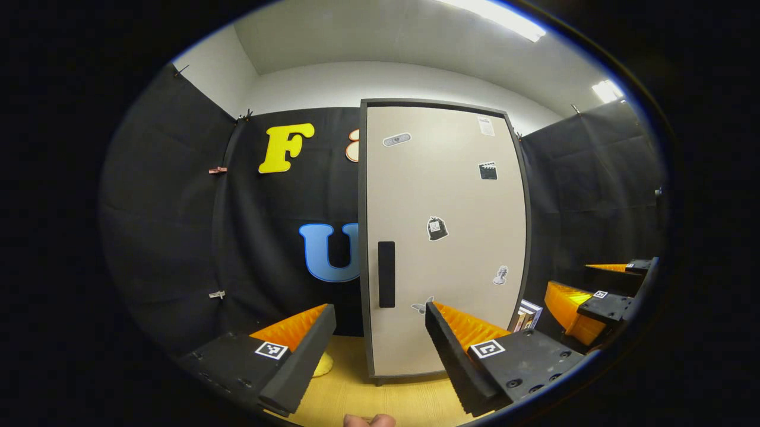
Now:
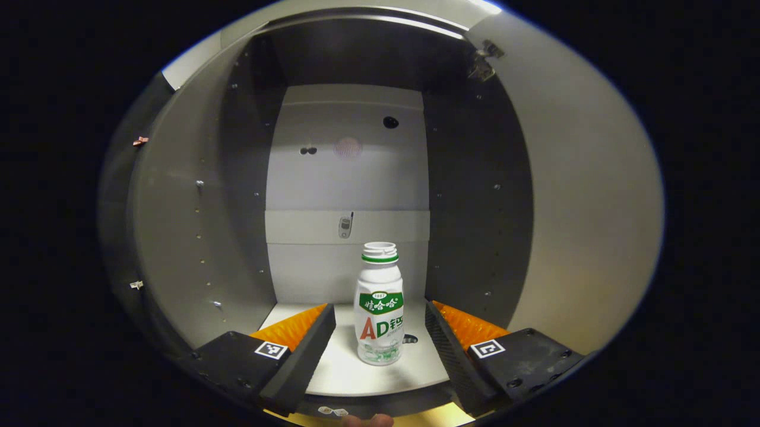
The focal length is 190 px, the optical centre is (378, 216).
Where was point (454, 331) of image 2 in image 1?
on the gripper
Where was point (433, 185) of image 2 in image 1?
hidden
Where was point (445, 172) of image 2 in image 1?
hidden
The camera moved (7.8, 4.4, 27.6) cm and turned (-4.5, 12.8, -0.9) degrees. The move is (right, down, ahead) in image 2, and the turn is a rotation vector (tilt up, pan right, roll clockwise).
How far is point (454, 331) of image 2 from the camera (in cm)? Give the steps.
In image 1: it moves with the camera, so can't triangulate
Depth ≈ 9.1 cm
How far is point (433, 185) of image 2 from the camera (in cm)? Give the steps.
In image 1: hidden, so can't triangulate
Depth ≈ 37.2 cm
